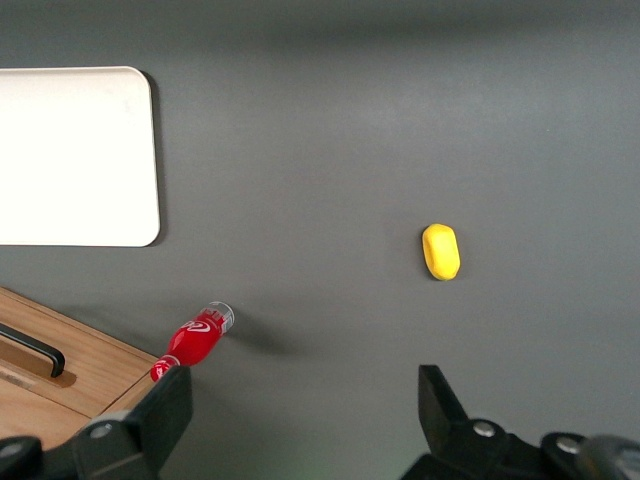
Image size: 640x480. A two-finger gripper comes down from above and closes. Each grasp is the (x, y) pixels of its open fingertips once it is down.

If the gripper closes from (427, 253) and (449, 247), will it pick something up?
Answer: No

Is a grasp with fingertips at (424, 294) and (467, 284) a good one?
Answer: No

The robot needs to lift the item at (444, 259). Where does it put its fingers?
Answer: [[417, 255], [460, 246]]

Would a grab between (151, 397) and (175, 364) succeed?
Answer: No

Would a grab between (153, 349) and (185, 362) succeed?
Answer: Yes

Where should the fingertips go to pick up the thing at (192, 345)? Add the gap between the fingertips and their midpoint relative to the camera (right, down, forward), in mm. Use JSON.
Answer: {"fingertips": [[153, 338], [191, 368]], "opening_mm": 58, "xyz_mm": [-186, 138, 470]}

